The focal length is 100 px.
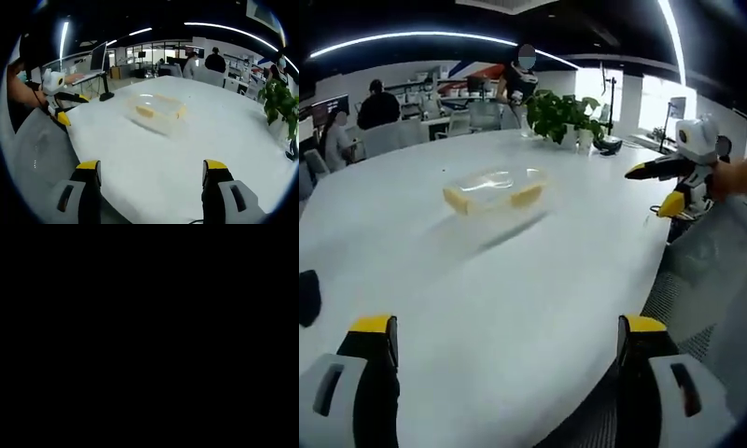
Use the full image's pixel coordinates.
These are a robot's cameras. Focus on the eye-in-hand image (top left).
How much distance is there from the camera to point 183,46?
417.5 cm

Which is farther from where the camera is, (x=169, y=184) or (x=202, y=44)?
(x=202, y=44)

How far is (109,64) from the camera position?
513.2 cm

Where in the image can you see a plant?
(279, 104)

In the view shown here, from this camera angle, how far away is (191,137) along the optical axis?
27.7 centimetres

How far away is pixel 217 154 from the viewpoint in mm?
211

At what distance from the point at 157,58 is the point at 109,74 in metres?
2.909

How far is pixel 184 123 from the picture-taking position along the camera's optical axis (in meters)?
0.340

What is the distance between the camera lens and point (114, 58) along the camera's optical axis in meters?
5.092

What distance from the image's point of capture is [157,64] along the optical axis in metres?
4.846

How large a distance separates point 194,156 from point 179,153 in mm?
43

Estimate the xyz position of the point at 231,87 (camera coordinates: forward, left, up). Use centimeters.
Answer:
(205.9, -231.8, 79.2)

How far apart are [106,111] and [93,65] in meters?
0.613

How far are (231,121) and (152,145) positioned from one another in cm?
37.1

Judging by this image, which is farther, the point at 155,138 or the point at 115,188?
the point at 155,138

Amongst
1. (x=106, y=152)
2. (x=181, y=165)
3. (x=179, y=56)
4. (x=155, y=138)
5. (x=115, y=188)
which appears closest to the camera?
(x=115, y=188)

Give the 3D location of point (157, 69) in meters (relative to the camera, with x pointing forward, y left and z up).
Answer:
(4.798, -0.358, 2.375)

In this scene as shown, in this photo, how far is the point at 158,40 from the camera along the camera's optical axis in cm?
447.6

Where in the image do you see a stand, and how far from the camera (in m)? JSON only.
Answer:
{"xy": [105, 85], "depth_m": 0.862}
